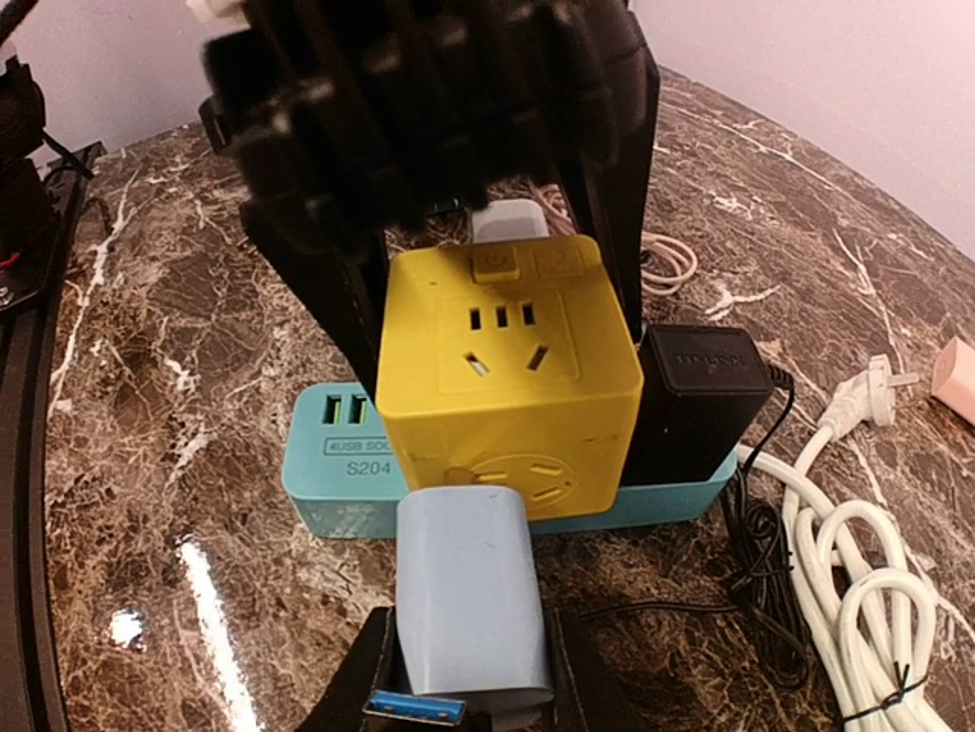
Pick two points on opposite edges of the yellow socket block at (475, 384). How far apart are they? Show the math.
Real size ≈ 5.7 cm
Opposite edges: (379, 392), (640, 371)
Apparent size = √((640 - 379)² + (392 - 371)²) = 262 px
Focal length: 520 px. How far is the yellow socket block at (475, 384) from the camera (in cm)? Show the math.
Depth = focal length · real size / apparent size = 520 · 5.7 / 262 = 11.3 cm
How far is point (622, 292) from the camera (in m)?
0.131
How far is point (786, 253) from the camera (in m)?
0.307
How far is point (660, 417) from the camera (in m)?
0.132
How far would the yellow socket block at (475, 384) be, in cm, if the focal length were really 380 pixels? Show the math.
Depth = focal length · real size / apparent size = 380 · 5.7 / 262 = 8.3 cm
